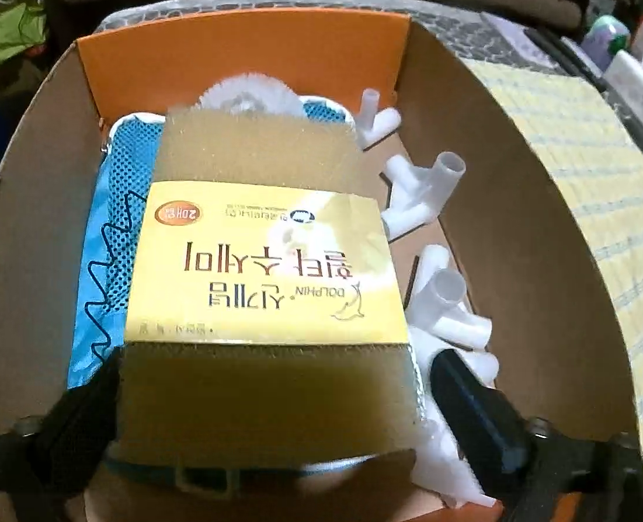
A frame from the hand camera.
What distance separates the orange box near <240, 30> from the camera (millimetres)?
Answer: 189 mm
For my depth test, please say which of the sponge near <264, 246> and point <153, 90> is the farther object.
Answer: Point <153, 90>
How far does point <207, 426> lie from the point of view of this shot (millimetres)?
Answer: 74 mm
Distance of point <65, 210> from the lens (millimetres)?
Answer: 157 mm
